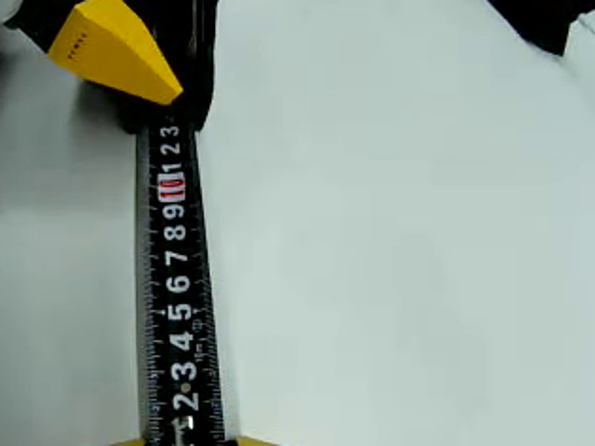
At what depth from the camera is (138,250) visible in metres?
0.129

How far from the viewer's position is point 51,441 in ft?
0.340

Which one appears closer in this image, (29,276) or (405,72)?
(29,276)

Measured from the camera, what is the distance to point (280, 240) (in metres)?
0.159

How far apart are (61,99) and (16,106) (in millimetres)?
26

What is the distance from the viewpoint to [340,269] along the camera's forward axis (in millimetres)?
159

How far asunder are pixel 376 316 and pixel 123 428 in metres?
0.102

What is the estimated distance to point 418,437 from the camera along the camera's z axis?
13.5cm

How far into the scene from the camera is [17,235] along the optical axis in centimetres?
13.4

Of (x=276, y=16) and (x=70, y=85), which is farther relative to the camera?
(x=276, y=16)

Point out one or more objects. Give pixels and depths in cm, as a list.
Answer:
- blade [170,291]: 12.0 cm

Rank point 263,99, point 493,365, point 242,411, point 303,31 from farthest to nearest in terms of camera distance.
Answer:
point 303,31
point 263,99
point 493,365
point 242,411

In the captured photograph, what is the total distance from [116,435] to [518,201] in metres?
0.222

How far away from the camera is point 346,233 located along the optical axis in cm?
16.7

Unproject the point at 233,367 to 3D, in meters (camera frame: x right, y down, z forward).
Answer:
(-0.021, 0.050, 0.132)

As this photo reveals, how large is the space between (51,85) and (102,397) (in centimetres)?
16.1

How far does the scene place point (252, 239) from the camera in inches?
6.16

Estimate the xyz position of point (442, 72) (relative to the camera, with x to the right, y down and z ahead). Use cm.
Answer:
(9.9, -9.5, 23.6)
